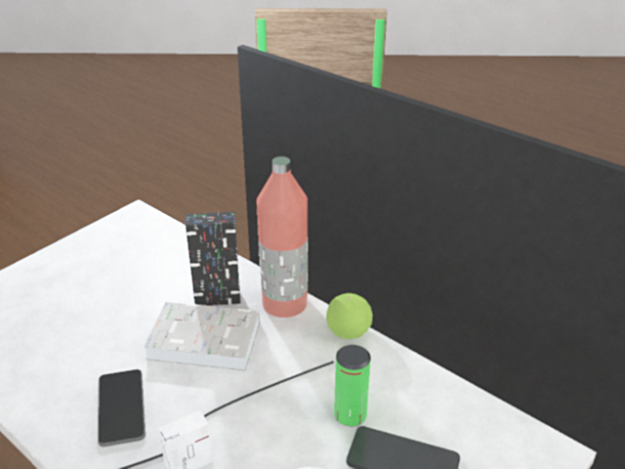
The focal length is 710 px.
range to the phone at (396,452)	1.08 m
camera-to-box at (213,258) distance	1.30 m
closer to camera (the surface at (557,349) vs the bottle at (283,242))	the bottle at (283,242)
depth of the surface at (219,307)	1.31 m
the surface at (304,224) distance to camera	1.24 m
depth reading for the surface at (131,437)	1.09 m
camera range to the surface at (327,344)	1.28 m
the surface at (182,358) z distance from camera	1.23 m
